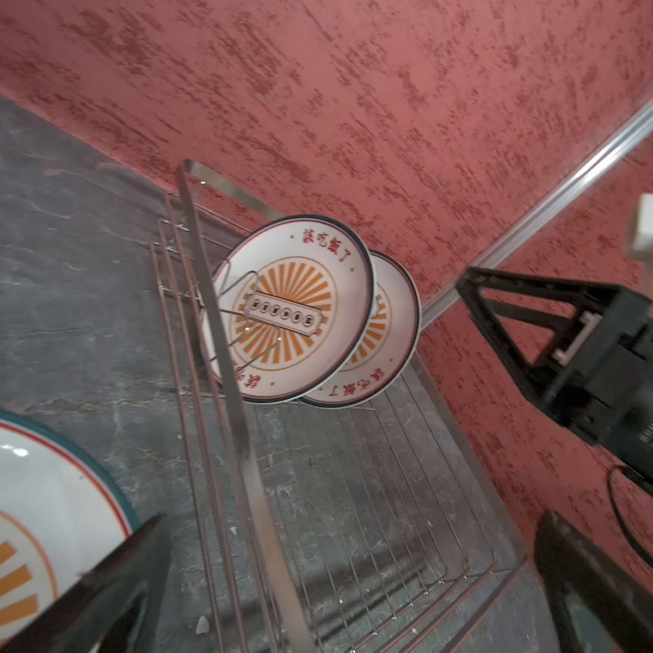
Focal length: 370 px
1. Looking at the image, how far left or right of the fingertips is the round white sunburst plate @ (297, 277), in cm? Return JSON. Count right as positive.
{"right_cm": -5}
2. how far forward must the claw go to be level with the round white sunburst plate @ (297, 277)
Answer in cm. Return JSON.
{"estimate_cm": 28}
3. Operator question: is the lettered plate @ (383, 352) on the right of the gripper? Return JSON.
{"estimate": true}
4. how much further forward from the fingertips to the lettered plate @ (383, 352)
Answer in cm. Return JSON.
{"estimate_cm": 27}
